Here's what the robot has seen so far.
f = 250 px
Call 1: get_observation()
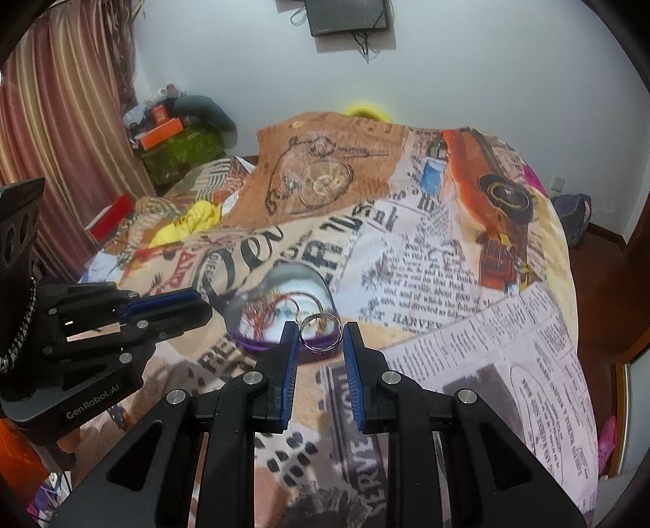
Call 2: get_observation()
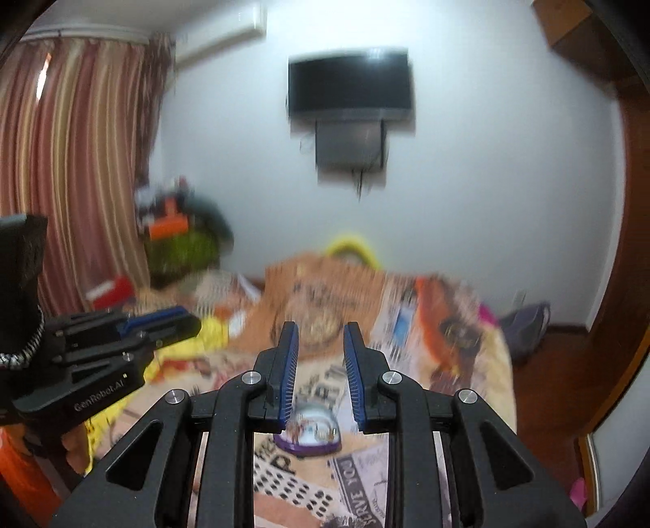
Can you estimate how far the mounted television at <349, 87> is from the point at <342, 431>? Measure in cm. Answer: 150.7
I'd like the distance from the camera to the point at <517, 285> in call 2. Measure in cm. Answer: 126.6
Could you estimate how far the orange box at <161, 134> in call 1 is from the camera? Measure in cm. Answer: 112.8
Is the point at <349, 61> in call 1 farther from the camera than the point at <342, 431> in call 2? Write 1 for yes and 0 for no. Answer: 1
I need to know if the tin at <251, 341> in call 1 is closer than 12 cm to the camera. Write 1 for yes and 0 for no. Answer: 0
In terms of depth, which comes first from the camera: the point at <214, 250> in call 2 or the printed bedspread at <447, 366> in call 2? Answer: printed bedspread at <447, 366> in call 2
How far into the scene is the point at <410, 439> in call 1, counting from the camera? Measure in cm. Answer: 5.1
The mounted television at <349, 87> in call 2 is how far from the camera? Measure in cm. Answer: 113.5
